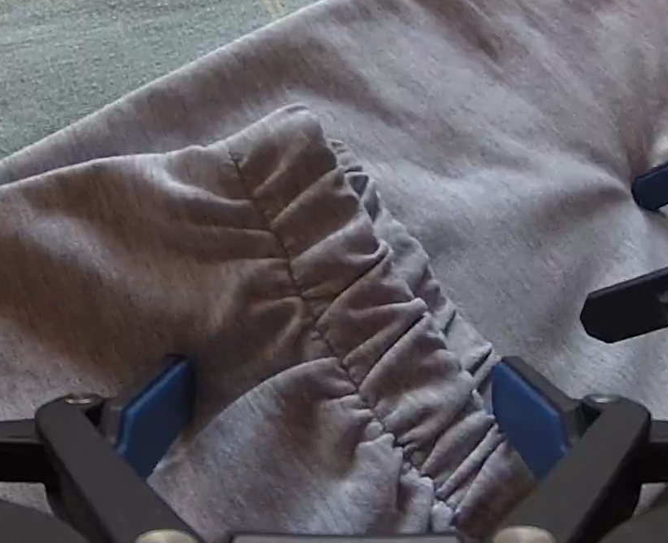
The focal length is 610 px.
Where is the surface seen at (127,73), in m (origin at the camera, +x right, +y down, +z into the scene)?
(-0.080, -0.075, 0.216)

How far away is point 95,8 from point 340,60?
0.11 meters

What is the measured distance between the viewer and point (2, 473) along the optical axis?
88 millimetres

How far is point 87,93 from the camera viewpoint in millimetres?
208

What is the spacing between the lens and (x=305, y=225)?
0.16m

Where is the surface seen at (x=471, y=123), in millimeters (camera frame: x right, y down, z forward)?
(55, -59, 235)

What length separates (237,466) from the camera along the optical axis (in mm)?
139

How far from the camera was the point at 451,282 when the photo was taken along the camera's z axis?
19.4 cm

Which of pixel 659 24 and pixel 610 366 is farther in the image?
pixel 659 24

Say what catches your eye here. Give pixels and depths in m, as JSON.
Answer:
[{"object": "grey sweatpants", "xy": [514, 98], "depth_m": 0.254}]

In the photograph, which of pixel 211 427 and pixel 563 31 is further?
pixel 563 31

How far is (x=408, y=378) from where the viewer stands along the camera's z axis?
148 millimetres

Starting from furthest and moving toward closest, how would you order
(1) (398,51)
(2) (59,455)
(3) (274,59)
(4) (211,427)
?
(1) (398,51) > (3) (274,59) > (4) (211,427) > (2) (59,455)

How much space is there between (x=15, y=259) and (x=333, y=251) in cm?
8.6

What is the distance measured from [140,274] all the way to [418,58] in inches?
6.13

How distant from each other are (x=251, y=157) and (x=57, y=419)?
0.09 meters

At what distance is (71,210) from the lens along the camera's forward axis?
15.6cm

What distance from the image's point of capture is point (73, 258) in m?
0.15
